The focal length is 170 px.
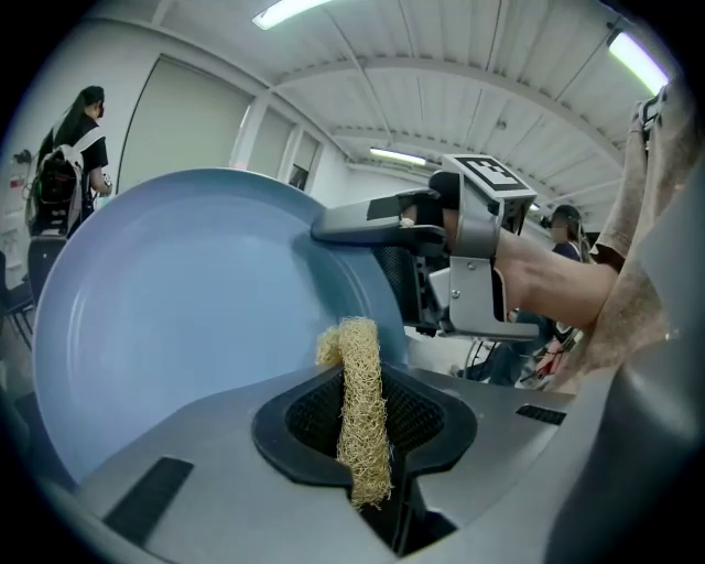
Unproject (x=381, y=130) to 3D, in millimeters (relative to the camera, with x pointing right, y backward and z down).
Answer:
(454, -2596, -2941)

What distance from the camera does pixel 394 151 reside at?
9.289 feet

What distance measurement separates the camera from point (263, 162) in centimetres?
230.4

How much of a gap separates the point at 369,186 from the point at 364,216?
500.9 cm

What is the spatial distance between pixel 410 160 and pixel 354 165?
184.2 cm

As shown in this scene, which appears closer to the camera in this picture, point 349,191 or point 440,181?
point 440,181

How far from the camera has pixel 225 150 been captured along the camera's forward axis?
165.8 cm

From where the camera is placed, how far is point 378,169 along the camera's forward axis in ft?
12.736

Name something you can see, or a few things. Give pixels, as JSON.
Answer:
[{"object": "loofah", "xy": [360, 413]}, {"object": "plate", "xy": [166, 310]}]

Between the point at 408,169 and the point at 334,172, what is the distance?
1898 millimetres

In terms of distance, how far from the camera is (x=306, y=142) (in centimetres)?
290.5

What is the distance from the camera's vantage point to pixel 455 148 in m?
2.216

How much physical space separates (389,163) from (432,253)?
4.948 metres

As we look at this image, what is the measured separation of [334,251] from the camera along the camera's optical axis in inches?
5.85

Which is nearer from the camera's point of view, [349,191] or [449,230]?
[449,230]

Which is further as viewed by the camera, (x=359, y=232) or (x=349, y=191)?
(x=349, y=191)

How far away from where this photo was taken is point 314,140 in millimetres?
3040

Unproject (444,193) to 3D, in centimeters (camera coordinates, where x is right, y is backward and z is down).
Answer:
(6.6, -11.1, -6.7)
